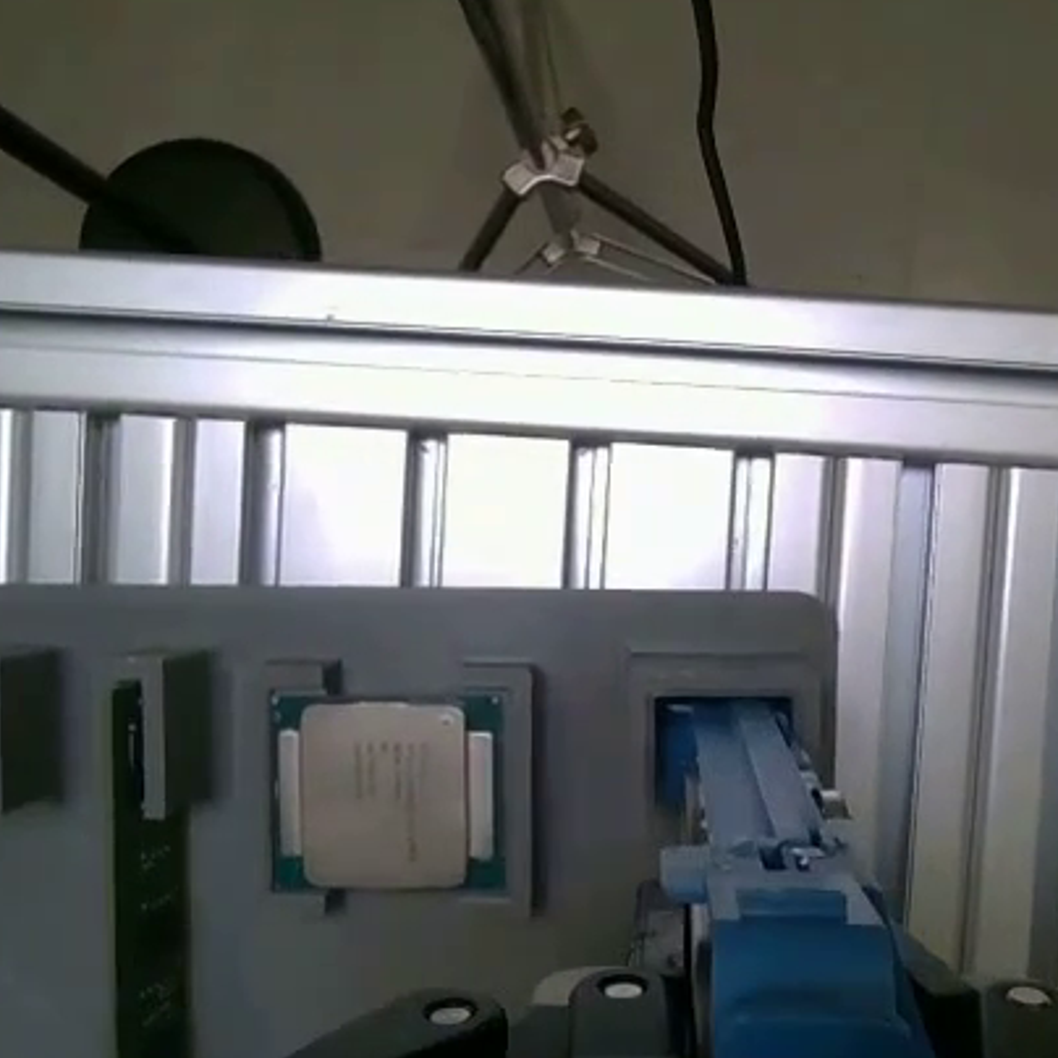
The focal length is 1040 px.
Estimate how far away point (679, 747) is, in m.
0.23
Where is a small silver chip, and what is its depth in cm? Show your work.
Pixel: (386, 766)
Edges: (383, 703), (383, 889)
Apparent size = 889 - 703 = 186 px
Physical size ≈ 4.2 cm
Depth = focal length * physical size / apparent size = 1040 * 4.2 / 186 = 23.5 cm
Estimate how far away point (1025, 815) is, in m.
0.26
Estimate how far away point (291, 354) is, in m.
0.25
